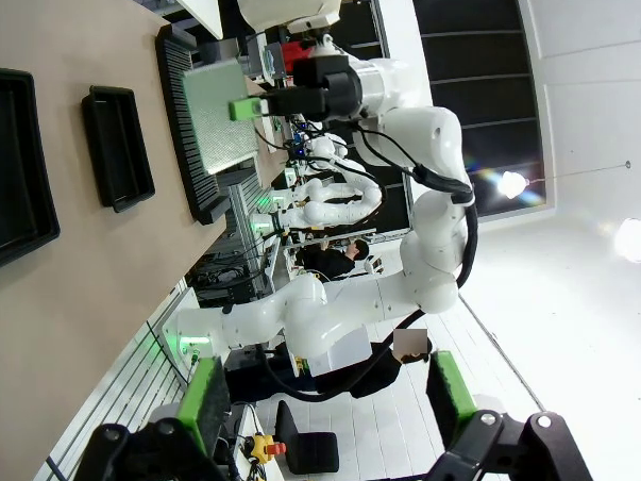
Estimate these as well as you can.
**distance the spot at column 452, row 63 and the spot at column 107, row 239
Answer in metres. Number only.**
5.34

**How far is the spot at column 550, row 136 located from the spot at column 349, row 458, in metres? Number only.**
5.01

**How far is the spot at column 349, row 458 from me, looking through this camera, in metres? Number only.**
2.59

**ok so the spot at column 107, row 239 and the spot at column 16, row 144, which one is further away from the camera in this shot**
spot at column 107, row 239

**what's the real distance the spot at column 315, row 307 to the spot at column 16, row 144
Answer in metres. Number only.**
0.73

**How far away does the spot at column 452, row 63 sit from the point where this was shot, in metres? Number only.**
4.74

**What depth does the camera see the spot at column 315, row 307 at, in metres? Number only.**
0.92

